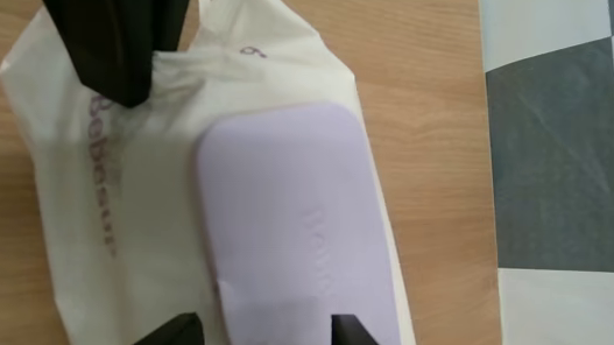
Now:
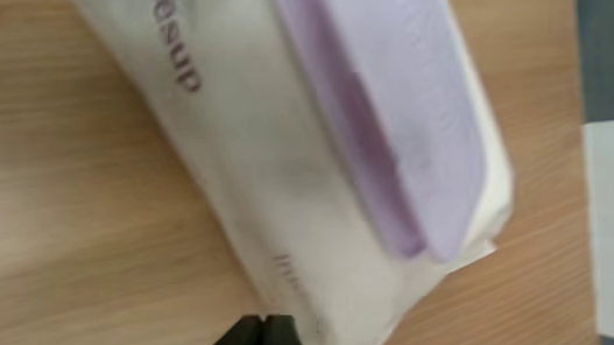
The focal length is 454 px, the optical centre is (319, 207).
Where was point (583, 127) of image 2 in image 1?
[497, 271]
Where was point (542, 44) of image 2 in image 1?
[466, 198]
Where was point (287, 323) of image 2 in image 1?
on the gripper
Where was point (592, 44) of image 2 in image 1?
[505, 202]
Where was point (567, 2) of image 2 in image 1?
[486, 165]
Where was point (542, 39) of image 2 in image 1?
[466, 193]
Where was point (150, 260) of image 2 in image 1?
out of view
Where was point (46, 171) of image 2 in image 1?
out of view
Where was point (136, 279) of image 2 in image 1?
out of view
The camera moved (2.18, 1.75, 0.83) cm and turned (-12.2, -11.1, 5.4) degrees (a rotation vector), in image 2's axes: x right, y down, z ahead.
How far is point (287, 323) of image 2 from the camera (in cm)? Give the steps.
Same point in image 1: it moves with the camera, so can't triangulate
Depth by eye ~ 11.1 cm
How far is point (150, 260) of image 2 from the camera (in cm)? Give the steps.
Same point in image 1: out of view, so can't triangulate
Depth by eye ~ 19.5 cm
